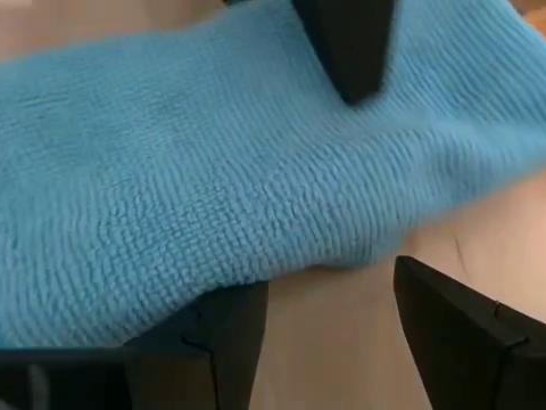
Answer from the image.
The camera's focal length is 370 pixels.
Depth reading at point (501,220)? 124 millimetres
Point (418,298) — depth? 87 millimetres
Point (205,339) and point (363,377): distance? 65 millimetres
